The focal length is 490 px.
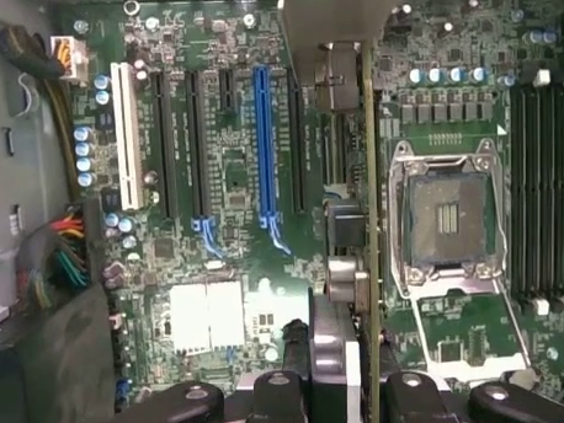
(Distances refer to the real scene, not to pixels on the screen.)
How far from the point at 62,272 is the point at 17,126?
81 mm

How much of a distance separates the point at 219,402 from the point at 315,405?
0.022 meters

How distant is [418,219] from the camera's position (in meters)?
0.310

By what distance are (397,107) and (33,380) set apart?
241 mm

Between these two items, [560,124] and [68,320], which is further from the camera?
[560,124]

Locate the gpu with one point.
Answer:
(370, 212)

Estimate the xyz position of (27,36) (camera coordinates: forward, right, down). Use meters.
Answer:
(0.244, -0.126, -0.087)

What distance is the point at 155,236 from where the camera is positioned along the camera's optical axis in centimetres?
30.9

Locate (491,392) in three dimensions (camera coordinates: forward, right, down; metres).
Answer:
(0.099, 0.044, 0.038)

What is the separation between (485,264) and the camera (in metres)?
0.314

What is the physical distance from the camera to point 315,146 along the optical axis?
30.3cm

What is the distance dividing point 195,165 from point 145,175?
1.19 inches

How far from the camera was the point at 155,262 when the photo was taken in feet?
1.020

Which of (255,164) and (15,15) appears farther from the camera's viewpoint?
(255,164)

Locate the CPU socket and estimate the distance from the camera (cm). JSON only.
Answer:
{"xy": [445, 218], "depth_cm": 31.1}

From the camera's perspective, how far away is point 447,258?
0.313 m

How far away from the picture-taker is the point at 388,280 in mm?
316

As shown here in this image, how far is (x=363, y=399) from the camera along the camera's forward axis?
0.366 feet

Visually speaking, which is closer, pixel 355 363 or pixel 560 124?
pixel 355 363
